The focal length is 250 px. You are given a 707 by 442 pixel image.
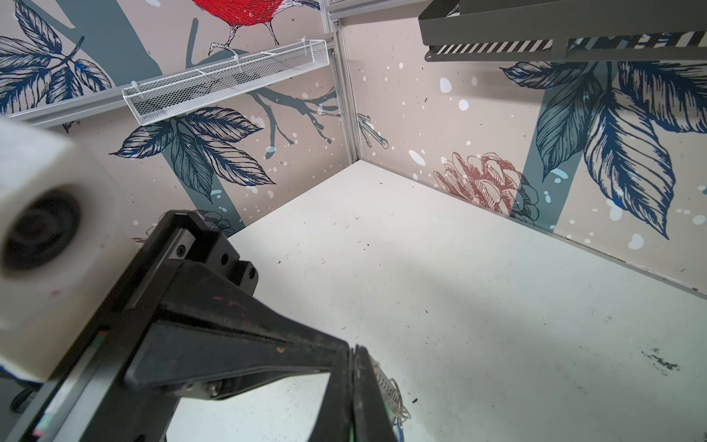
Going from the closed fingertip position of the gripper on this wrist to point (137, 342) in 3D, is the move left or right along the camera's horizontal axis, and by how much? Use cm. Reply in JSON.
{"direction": "left", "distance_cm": 7.8}

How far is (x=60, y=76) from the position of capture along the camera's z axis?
0.458 meters

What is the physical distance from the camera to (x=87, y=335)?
95 millimetres

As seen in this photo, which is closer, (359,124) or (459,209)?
(459,209)

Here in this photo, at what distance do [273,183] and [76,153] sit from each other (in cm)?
77.3

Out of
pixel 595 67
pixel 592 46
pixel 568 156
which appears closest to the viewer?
pixel 592 46

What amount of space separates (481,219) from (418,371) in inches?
13.90

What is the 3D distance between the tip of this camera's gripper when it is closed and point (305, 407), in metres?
0.340

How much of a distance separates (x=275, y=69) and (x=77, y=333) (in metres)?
0.678

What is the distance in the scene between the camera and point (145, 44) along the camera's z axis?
1.675ft

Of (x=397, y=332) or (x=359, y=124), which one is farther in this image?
(x=359, y=124)

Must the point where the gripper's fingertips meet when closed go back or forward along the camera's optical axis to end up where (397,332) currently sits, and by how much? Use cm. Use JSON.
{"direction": "forward", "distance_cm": 32.0}

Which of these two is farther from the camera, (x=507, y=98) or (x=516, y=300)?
(x=507, y=98)

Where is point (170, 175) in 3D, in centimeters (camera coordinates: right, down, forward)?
(-45.6, -9.8, 62.1)

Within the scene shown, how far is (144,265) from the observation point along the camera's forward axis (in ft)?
0.375

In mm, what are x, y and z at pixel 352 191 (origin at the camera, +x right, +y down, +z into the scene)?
(0, -73, 753)

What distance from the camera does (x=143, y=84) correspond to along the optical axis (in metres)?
0.500

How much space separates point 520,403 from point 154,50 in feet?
2.836

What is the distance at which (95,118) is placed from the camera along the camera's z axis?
0.504m

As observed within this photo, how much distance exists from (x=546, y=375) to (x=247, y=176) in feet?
2.525

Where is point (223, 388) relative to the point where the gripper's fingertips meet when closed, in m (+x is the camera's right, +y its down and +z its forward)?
(-0.064, 0.031, 0.031)

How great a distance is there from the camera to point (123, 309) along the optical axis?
103 mm

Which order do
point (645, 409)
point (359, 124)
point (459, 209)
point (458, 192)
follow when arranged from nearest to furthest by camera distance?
point (645, 409) < point (459, 209) < point (458, 192) < point (359, 124)

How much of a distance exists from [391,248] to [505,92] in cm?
37.2

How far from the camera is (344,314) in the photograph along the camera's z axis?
455mm

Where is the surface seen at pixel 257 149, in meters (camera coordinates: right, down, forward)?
(-0.280, -0.185, 0.729)

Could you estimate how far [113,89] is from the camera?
19.15 inches
